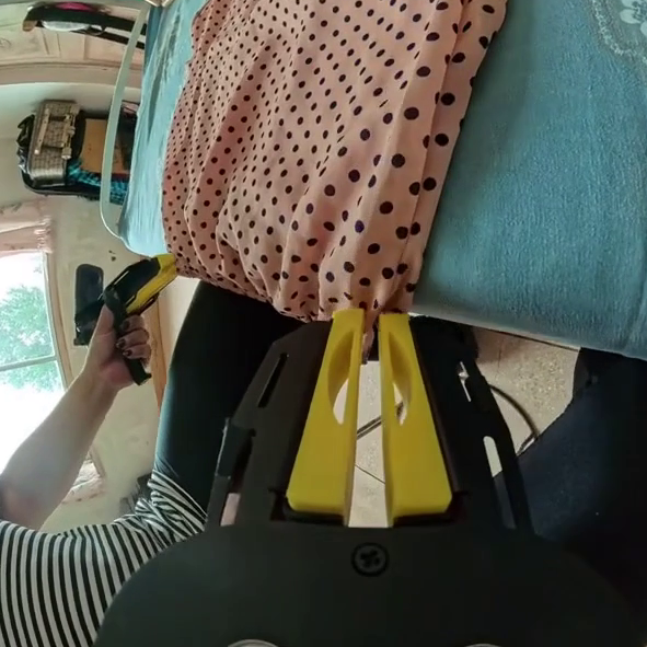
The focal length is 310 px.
How far away from the viewer does the point at column 251, row 308 sit? Measure in cm. Answer: Roughly 38.0 centimeters
Depth estimate for the point at column 293, row 204, please. Measure in cm. Answer: Roughly 21.6 centimeters
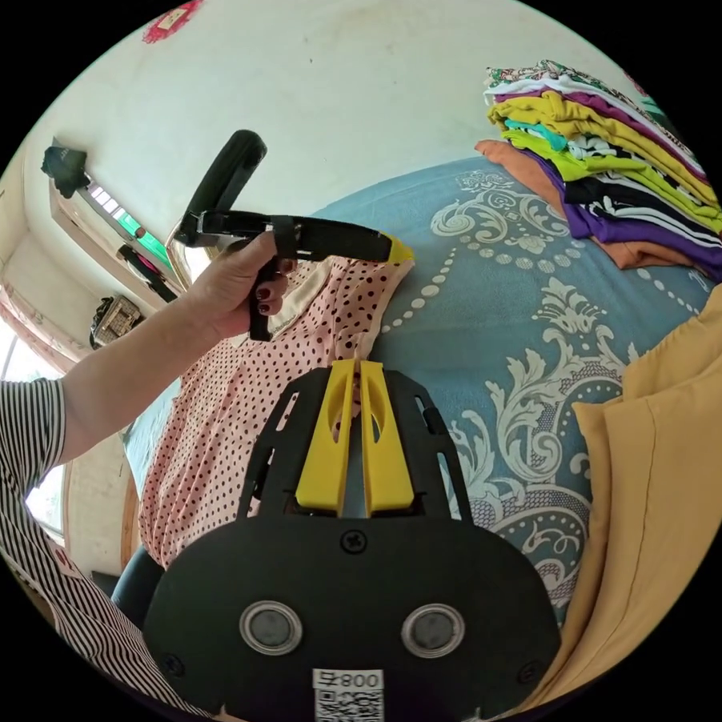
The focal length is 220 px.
How far away from the viewer does the point at column 277, row 245 sit? Measure in cm. Answer: Roughly 14.8 centimeters
Depth estimate for the point at column 470, row 331, please. Measure in cm. Answer: Roughly 18.8 centimeters
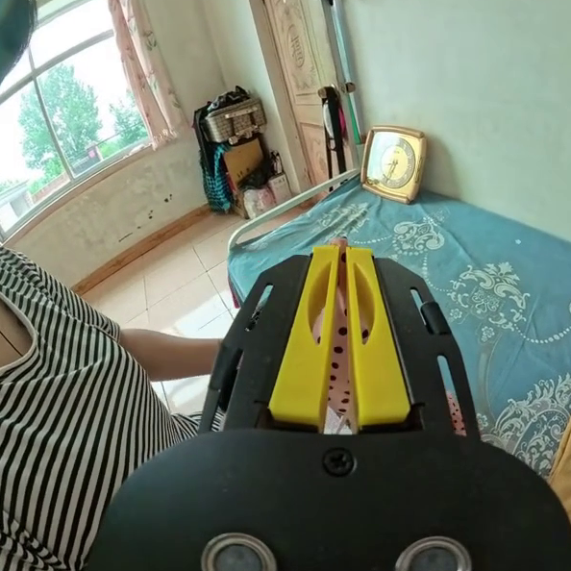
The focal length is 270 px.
How far away from the viewer does the point at column 345, row 82 sit? Measure in cm. Answer: Roughly 119.2 centimeters
Depth estimate for the point at column 509, row 118, please. Measure in cm. Answer: Roughly 62.1 centimeters
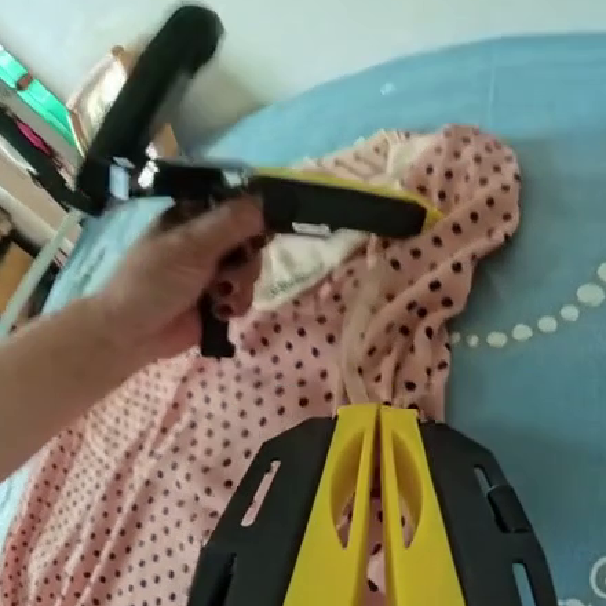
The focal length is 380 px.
How far away from the viewer does the point at column 324, row 382 sit? Measure in cm. Answer: Roughly 23.8 centimeters
Depth estimate for the point at column 511, row 192, please. Measure in cm. Answer: Roughly 23.8 centimeters
